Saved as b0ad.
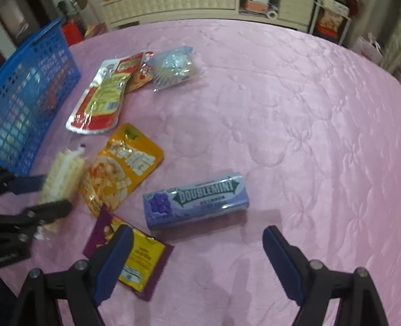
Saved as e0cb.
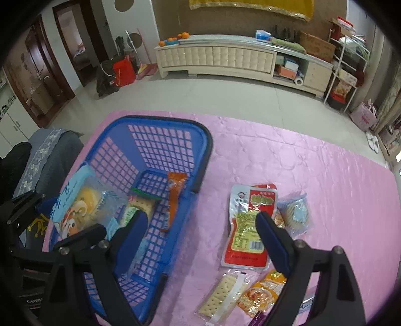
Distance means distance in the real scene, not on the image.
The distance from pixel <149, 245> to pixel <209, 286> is 12.0 centimeters.
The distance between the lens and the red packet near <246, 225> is 22.7 centimeters.
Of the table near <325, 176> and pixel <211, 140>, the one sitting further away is the table near <325, 176>.
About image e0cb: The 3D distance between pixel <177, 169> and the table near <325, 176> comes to 32.5 centimeters.
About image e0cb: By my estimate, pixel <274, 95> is 108.6 centimeters from the camera.
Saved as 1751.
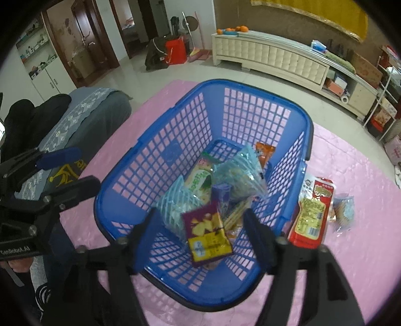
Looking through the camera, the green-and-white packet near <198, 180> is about 24.9 centimeters away.
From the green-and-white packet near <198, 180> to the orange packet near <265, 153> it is 12.2 centimeters.
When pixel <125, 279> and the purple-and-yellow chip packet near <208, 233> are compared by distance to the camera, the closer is pixel <125, 279>.
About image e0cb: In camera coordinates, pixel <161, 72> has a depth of 131.8 centimeters.
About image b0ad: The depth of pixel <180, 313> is 10.5 centimeters.
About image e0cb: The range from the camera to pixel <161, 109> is 108.9 centimeters.
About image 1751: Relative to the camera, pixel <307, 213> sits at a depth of 20.7 centimeters.
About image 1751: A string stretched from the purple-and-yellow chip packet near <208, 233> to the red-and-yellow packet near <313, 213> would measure 18.9 centimeters.
